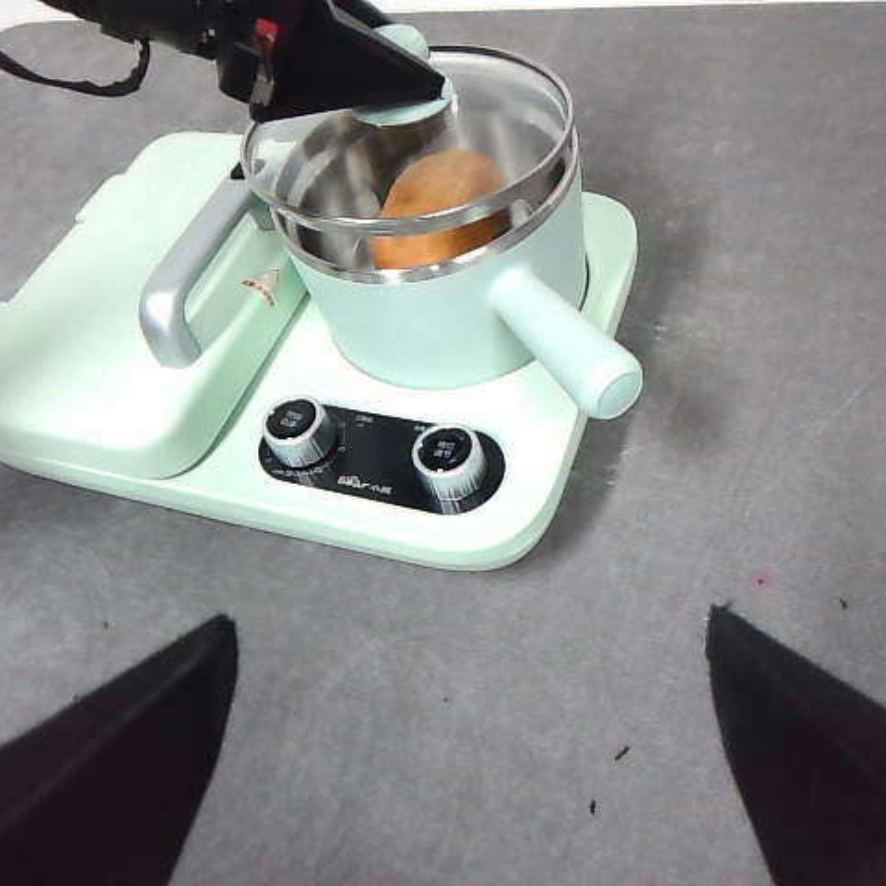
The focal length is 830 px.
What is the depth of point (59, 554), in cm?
49.1
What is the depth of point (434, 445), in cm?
39.7
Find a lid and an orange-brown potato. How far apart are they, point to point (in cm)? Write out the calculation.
Lid: pixel (322, 170), depth ≈ 41.6 cm
Orange-brown potato: pixel (453, 176), depth ≈ 40.7 cm
Gap across the image ≈ 6.6 cm
Depth gap = 41.6 - 40.7 = 0.9 cm
Total distance = √(gap across the image² + depth gap²) = √(6.6² + 0.9²) = 6.7 cm
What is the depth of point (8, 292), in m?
0.653
